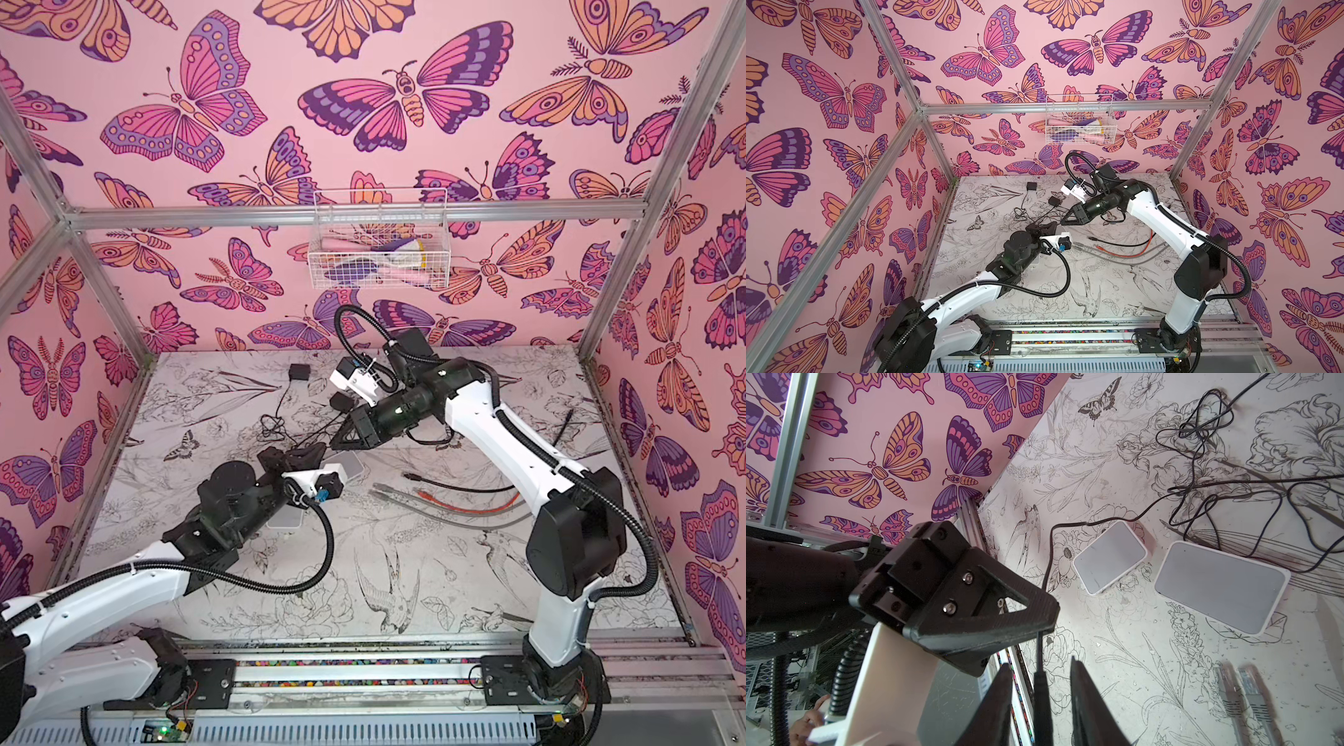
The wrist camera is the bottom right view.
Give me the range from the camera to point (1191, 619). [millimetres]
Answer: The camera is 254mm from point (1191, 619).
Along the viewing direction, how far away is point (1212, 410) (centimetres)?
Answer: About 28.2cm from the camera.
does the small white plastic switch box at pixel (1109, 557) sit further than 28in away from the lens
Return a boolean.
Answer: False
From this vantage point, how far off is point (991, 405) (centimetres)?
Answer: 53.2cm.
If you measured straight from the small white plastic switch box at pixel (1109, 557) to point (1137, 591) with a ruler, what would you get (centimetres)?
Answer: Looks like 5.9cm.
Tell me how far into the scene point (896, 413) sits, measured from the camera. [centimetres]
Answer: It's 47.4cm away.
